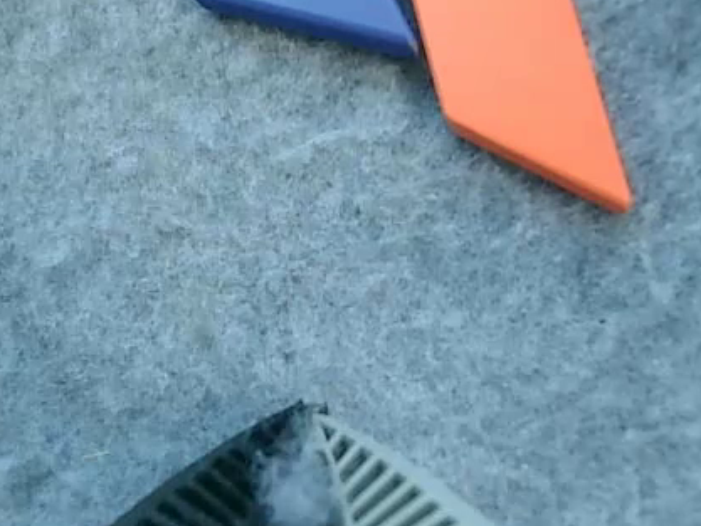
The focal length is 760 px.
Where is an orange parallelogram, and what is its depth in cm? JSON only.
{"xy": [498, 17], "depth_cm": 12.8}
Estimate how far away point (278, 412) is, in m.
0.14
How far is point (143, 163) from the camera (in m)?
0.16
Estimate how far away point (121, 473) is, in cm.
15.1
